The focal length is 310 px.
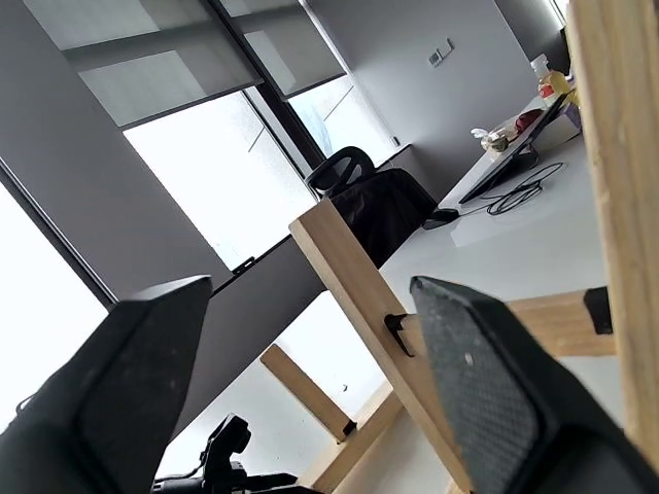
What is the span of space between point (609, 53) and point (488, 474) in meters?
0.107

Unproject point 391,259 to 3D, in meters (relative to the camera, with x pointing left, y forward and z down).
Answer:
(-0.196, 0.843, -0.016)

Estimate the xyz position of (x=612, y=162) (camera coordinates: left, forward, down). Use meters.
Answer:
(-0.082, 0.087, -0.029)

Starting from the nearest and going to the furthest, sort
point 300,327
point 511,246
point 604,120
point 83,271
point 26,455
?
point 26,455
point 604,120
point 511,246
point 300,327
point 83,271

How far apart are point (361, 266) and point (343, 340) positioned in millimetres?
390

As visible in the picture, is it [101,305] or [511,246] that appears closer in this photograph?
[511,246]

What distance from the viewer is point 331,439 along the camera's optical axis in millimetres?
372

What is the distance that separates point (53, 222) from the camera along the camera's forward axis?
4.012ft

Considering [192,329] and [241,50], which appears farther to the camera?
[241,50]

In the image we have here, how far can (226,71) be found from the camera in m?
1.859

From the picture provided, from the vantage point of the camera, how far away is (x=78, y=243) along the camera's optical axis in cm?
125.0

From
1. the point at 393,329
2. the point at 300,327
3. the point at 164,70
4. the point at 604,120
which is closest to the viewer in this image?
the point at 604,120

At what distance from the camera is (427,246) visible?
2.482ft

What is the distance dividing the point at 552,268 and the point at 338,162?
82.3 centimetres

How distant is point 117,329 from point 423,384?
201 mm

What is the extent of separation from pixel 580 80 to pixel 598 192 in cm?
3.2

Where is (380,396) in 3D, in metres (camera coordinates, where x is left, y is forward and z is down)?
(-0.068, 0.349, 0.146)

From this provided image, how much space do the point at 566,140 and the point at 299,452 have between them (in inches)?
34.72

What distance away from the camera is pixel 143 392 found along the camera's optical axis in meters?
0.068

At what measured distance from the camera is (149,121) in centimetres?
163.7

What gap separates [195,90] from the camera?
1733 millimetres

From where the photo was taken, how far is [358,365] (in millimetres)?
477
